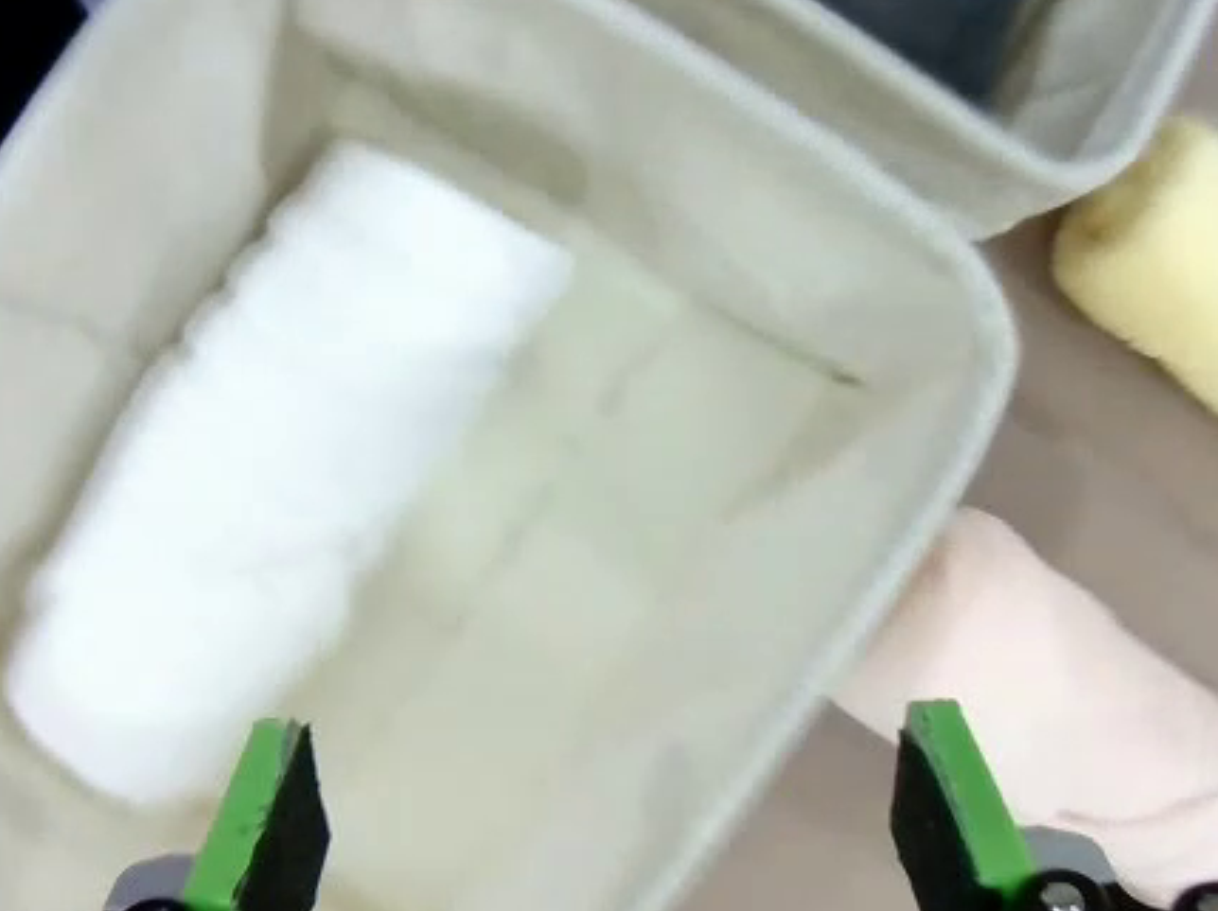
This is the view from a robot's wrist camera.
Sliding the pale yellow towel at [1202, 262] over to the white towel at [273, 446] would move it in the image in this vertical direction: down.
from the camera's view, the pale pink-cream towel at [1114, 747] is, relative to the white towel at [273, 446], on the right.
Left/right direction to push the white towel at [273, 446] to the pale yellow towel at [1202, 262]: right.
